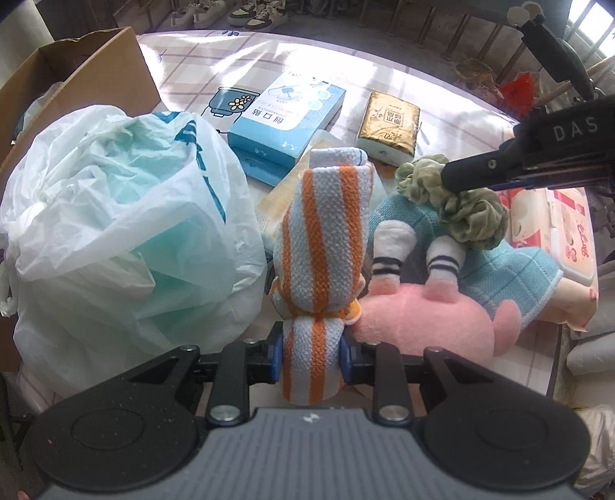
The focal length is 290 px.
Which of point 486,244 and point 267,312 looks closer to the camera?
point 486,244

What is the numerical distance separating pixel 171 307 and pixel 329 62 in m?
0.324

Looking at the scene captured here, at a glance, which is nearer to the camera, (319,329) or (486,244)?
(319,329)

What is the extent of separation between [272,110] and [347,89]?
0.101 m

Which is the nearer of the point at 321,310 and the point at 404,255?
the point at 321,310

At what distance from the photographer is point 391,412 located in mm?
60

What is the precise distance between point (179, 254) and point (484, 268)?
182mm

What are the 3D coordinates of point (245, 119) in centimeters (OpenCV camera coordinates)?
(-5.8, -12.7, 22.7)

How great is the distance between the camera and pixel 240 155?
23.3 centimetres

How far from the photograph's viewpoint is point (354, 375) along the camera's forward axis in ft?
0.303

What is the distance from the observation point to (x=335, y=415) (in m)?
0.061

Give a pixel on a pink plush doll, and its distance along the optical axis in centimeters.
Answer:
(427, 319), 14.5 centimeters

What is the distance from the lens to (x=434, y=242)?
16.9 centimetres

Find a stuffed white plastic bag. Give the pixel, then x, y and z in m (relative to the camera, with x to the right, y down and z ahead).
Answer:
(119, 239), at (-0.065, -0.008, 0.082)

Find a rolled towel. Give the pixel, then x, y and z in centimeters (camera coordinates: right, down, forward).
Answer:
[323, 246], at (0.4, -0.5, 9.9)

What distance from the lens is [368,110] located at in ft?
0.788

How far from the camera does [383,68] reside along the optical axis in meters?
0.292

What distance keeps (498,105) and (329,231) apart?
3.985ft

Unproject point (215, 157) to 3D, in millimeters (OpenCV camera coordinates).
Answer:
(-47, -51, 129)

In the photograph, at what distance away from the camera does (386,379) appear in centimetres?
7.5
